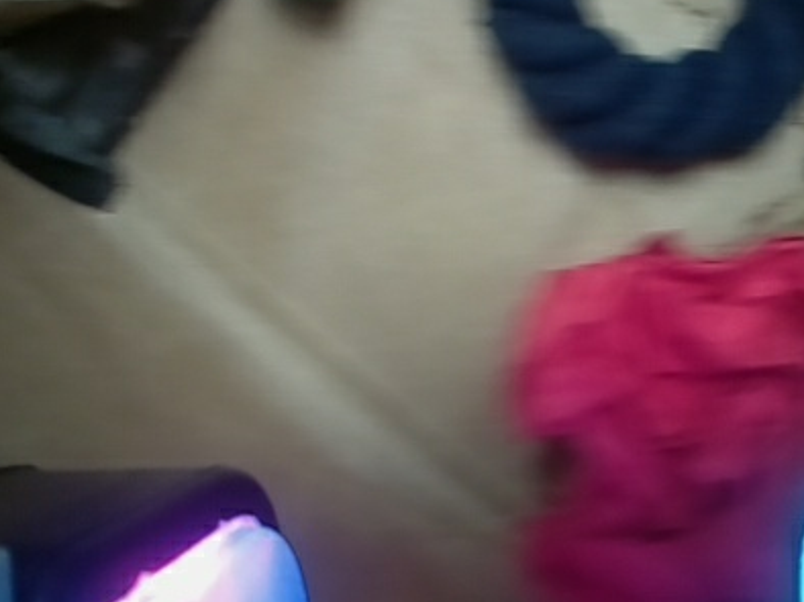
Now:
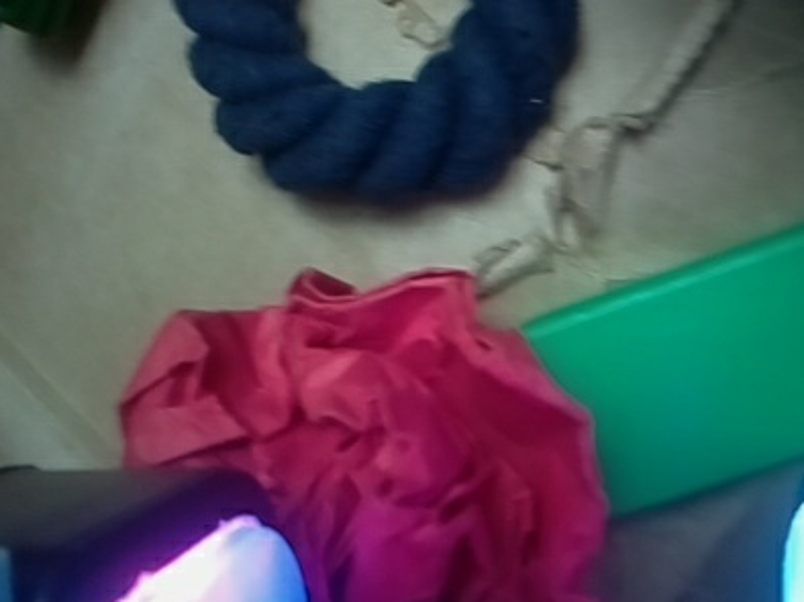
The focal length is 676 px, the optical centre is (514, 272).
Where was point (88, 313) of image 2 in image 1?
[358, 269]
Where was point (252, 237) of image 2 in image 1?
[526, 195]
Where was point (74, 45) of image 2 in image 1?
[324, 8]
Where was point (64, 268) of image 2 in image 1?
[329, 227]
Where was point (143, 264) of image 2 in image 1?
[415, 222]
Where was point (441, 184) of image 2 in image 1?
[735, 146]
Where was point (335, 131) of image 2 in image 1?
[657, 97]
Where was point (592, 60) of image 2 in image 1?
out of view
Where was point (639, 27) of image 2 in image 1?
out of view
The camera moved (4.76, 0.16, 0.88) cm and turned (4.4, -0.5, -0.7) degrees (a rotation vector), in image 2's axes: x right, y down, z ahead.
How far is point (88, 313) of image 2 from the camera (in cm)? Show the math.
Same point in image 1: (358, 269)
Lens distortion: too large to triangulate
Estimated depth ~ 11.6 cm
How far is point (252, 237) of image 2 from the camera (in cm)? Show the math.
Same point in image 1: (526, 195)
Lens distortion: small
Corrected for the turn = (526, 195) rotated by (-4.4, 0.5, 0.7) degrees = (532, 247)
Parallax in x = 532 - 252 = 280 px
Pixels from centre = 532 - 514 = 18 px
Depth = (focal length * move right - pixels from centre * move ahead) / parallax = (676 * 4.76 - 18 * 0.88) / 280 = (3217.76 - 15.84) / 280 = 3201.92 / 280 = 11.4 cm
